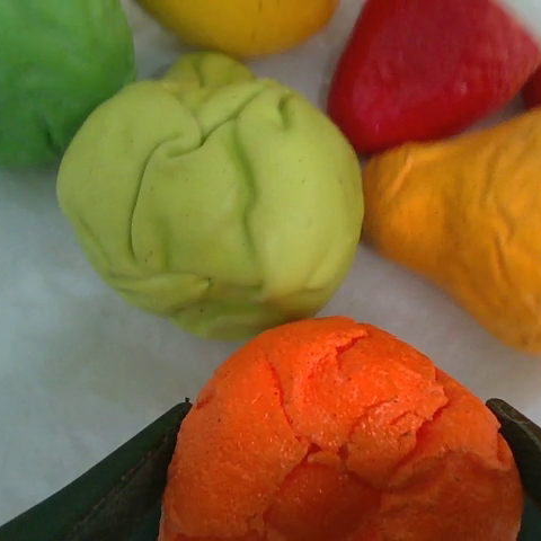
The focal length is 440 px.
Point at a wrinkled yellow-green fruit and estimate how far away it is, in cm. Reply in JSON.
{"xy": [211, 186], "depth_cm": 9.1}
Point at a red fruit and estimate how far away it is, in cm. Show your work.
Position in the image: (426, 67)
Edges: (334, 76), (529, 76)
Size in the image = 529 - 334 = 195 px
Physical size ≈ 6.1 cm
Depth = focal length * physical size / size in the image = 440 * 6.1 / 195 = 13.8 cm
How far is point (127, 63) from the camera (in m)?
0.12
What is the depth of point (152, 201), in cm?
9.1
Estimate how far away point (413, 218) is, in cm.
12.0
